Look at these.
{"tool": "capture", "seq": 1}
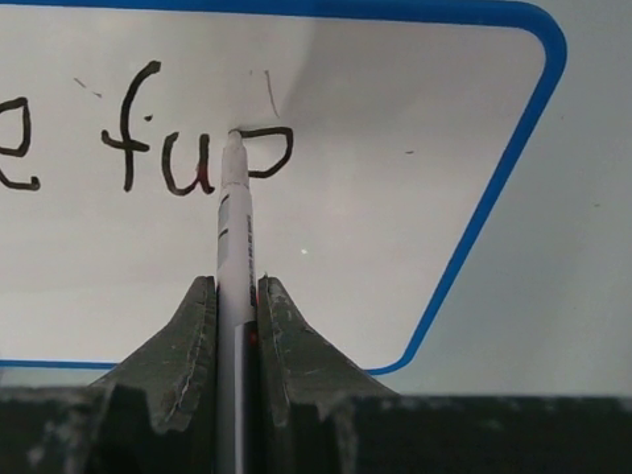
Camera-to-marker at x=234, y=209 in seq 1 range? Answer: 16 cm.
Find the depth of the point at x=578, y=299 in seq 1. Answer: 36 cm.
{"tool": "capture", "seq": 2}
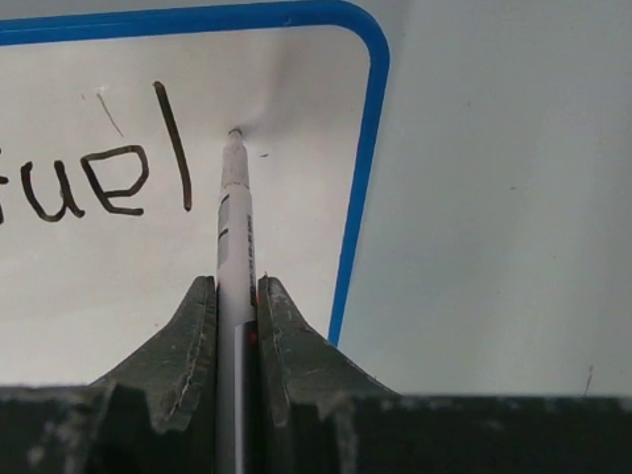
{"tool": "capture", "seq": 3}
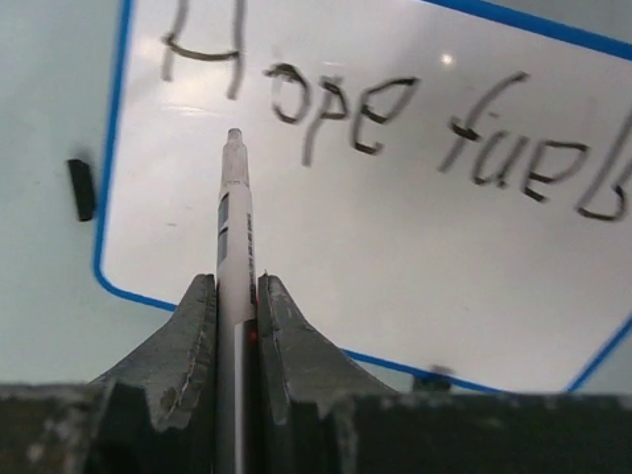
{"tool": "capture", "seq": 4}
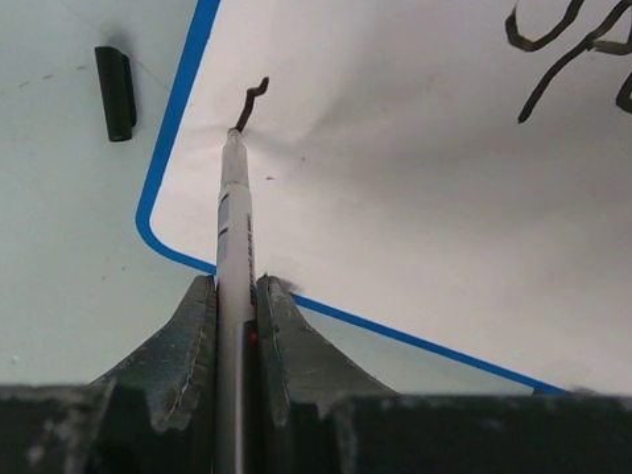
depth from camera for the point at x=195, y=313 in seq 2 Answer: 11 cm.
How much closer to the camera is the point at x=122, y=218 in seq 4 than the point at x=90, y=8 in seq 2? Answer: 7 cm.
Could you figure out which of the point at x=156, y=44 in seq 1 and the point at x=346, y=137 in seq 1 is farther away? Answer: The point at x=346, y=137 in seq 1.
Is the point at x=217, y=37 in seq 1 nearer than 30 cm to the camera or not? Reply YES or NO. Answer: YES.
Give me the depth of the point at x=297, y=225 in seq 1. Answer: 22 cm.
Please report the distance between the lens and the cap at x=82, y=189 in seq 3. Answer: 36 cm.
